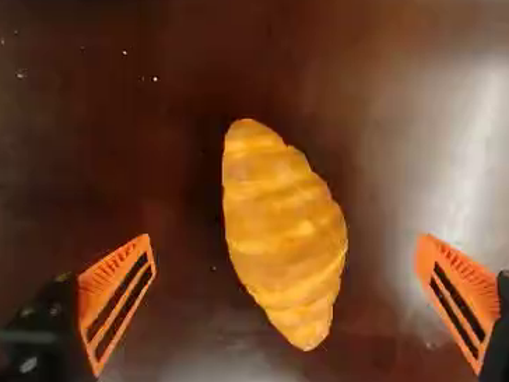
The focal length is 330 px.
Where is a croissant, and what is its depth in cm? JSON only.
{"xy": [285, 224], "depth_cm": 17.0}
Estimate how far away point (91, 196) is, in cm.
19.1
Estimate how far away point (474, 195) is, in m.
0.236
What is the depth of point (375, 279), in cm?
23.5
